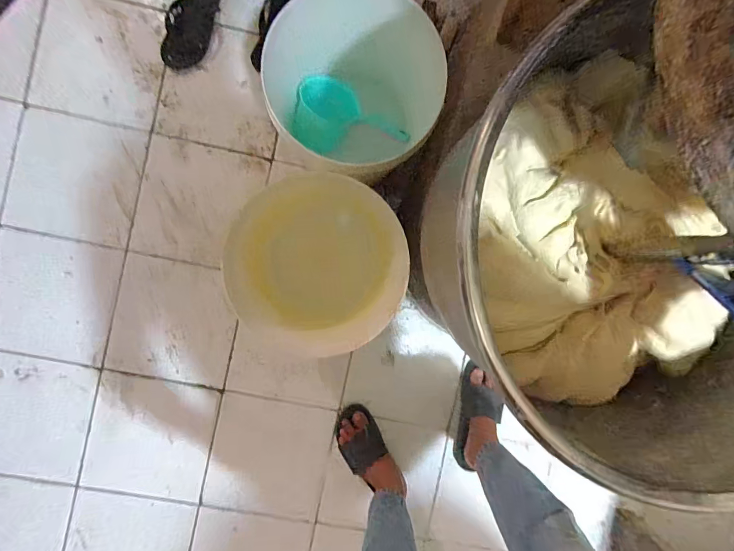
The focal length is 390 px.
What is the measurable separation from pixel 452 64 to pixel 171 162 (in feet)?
2.321

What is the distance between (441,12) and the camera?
0.914 meters

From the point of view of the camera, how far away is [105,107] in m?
0.905

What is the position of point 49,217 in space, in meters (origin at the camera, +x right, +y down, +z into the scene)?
(-0.748, -0.138, 0.923)

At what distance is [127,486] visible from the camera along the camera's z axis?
3.308ft

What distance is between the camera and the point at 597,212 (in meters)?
0.501

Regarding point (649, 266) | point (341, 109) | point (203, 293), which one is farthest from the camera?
point (203, 293)

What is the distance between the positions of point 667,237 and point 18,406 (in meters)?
1.349

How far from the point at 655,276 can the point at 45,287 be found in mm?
1214

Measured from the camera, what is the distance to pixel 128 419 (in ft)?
3.211

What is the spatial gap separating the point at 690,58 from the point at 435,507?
1.110 m

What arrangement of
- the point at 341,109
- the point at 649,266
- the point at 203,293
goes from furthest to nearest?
the point at 203,293 → the point at 341,109 → the point at 649,266

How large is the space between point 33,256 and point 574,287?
1.146m

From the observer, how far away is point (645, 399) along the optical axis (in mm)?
566

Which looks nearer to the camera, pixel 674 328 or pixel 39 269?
pixel 674 328

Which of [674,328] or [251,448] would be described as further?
[251,448]

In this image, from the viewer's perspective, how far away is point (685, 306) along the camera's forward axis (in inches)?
19.40

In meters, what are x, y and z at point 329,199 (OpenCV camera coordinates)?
(-0.096, -0.196, 0.999)

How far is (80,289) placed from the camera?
0.938 meters

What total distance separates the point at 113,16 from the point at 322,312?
0.850 metres

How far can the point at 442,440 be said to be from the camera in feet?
3.509

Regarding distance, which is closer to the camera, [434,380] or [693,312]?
[693,312]

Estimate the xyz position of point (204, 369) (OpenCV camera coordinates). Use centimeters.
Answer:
(-40.9, 23.6, 99.5)
